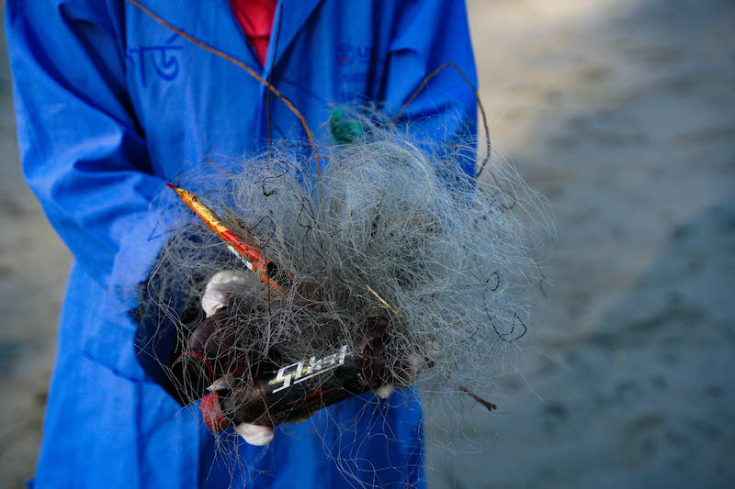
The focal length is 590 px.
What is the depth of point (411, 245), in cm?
55.9
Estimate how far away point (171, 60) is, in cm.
71.4
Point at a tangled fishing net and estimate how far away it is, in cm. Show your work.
Location: (366, 257)
Endpoints: (162, 254), (537, 262)
Size in pixels = √((537 − 162)² + (262 − 254)²) = 375 px
Physical size ≈ 36.0 cm
Depth = focal length × physical size ÷ size in pixels = 590 × 36.0 ÷ 375 = 56.6 cm
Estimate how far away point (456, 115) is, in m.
0.74
